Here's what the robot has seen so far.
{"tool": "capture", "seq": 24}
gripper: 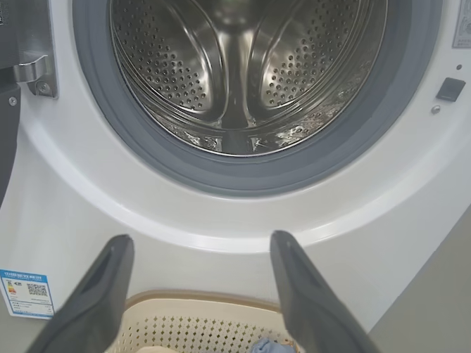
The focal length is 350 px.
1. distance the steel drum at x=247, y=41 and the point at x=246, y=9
~0.051m
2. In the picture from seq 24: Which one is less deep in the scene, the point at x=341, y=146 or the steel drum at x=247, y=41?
The point at x=341, y=146 is closer.
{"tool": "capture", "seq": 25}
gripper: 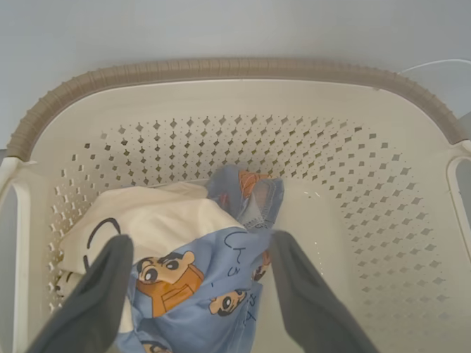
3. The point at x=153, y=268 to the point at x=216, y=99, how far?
Around 0.116m.
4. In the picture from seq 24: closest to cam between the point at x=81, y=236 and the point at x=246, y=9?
Should be the point at x=81, y=236.
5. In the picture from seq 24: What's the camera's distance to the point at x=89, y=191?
Close to 0.380m.
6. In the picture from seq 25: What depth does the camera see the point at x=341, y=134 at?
Roughly 0.288m.
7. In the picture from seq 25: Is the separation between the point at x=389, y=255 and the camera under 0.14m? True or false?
False
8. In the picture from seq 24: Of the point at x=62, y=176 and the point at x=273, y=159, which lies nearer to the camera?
The point at x=62, y=176 is the nearer one.
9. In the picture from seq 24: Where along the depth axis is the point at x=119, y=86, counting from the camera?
0.337m.
